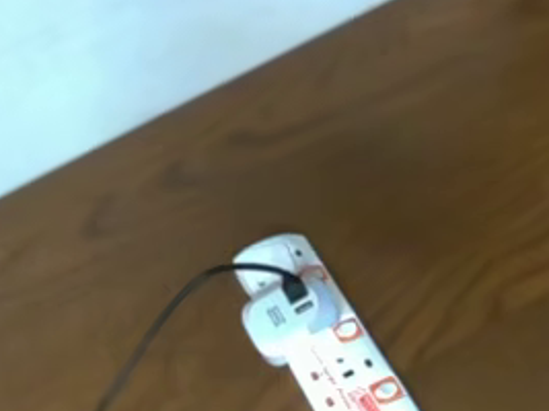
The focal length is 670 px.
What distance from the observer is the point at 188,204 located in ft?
2.10

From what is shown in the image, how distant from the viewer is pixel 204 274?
1.950 ft

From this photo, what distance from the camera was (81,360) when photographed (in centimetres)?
56.9

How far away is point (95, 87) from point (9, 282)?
20.7 cm

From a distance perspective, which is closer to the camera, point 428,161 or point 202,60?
point 428,161

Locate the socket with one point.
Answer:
[332, 354]

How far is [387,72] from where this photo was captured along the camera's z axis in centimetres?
68.7

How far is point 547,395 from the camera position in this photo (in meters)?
0.50

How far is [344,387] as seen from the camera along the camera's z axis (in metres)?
0.50

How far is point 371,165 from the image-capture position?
63.0 centimetres

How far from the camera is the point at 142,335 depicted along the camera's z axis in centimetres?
57.3

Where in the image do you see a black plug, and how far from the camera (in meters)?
(288, 288), 0.497 meters

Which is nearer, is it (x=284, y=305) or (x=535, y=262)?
(x=284, y=305)

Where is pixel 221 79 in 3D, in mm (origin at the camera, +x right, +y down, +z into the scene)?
(-58, -134, 710)

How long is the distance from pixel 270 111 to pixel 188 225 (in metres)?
0.15

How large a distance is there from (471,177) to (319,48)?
8.71 inches

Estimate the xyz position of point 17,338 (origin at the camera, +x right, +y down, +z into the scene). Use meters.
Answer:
(-0.236, 0.122, 0.592)

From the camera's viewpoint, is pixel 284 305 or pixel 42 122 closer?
pixel 284 305

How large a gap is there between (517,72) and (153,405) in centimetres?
45.7
